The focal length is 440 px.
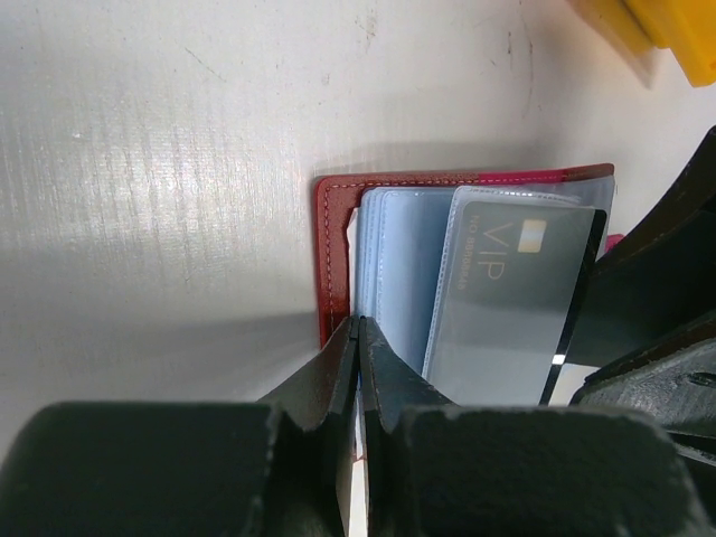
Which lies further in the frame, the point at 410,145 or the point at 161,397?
the point at 410,145

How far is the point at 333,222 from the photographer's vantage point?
0.13 meters

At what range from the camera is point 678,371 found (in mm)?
118

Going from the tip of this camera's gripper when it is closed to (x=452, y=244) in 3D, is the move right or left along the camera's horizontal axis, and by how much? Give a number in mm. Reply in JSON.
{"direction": "right", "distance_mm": 30}

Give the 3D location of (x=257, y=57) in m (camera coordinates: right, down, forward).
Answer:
(-0.027, -0.057, 0.114)

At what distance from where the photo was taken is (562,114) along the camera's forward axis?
0.675 feet

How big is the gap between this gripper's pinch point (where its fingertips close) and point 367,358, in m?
0.04

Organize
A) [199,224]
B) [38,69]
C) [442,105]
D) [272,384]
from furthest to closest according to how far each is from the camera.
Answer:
[442,105] → [272,384] → [199,224] → [38,69]

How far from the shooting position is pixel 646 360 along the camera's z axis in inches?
4.79

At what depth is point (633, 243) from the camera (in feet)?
0.47

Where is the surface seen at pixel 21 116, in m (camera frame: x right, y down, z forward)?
(-0.068, -0.032, 0.087)

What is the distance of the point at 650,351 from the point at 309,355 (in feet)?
0.33

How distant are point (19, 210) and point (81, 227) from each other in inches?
0.44

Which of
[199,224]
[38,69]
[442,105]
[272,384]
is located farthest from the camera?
[442,105]

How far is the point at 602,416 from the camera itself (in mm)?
33

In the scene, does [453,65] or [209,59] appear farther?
[453,65]

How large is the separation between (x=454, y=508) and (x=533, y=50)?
0.20 meters

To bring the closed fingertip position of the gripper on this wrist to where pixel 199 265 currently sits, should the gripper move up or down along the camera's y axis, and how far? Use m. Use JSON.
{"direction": "up", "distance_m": 0.020}

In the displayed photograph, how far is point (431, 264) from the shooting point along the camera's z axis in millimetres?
150

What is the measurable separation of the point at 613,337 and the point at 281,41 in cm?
14.3

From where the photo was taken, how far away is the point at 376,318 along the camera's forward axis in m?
0.14

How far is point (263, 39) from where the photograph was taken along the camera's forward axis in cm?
11.4

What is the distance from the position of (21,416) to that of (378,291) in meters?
0.10

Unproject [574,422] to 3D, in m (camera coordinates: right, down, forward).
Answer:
(0.016, 0.011, 0.033)

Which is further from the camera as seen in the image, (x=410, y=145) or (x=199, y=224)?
(x=410, y=145)

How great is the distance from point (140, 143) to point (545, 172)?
0.459 ft

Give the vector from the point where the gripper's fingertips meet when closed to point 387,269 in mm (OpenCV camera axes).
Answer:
(10, -19, -7)
